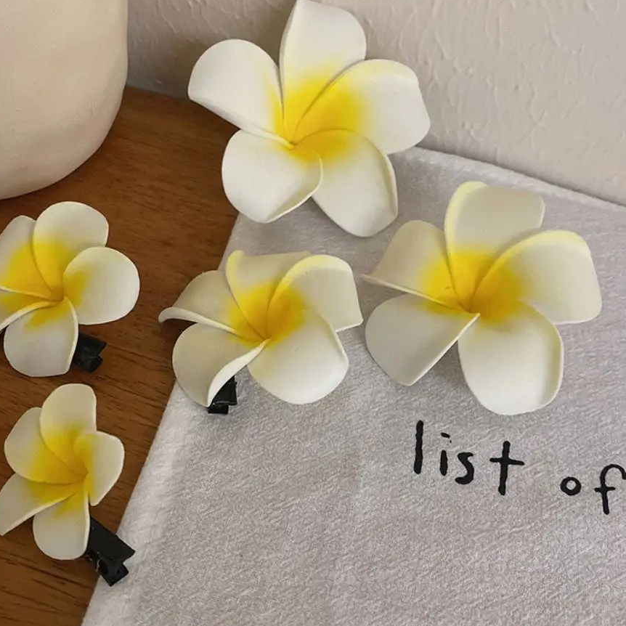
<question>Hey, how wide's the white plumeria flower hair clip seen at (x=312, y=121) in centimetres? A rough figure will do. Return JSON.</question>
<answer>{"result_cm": 8}</answer>
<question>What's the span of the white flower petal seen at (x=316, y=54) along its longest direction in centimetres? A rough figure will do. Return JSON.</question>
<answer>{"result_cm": 5}</answer>
